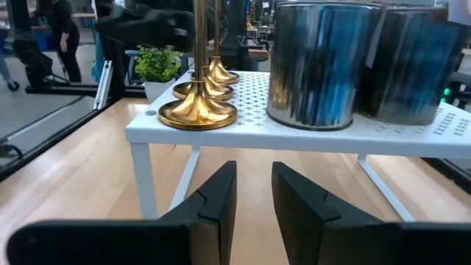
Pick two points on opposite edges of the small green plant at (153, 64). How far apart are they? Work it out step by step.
Physical span ≈ 11.1 cm
Endpoints: (136, 63), (180, 67)
Span in pixels = √((180 − 136)² + (67 − 63)²) = 44 px
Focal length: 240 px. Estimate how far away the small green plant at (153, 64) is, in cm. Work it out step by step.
Distance from the camera = focal length × physical span / span in pixels = 240 × 11.1 / 44 = 60.5 cm
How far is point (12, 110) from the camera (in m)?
0.599
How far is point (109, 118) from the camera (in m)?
0.575
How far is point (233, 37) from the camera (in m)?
0.656
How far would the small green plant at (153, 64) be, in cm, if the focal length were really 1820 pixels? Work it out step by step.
Distance from the camera = focal length × physical span / span in pixels = 1820 × 11.1 / 44 = 459.1 cm
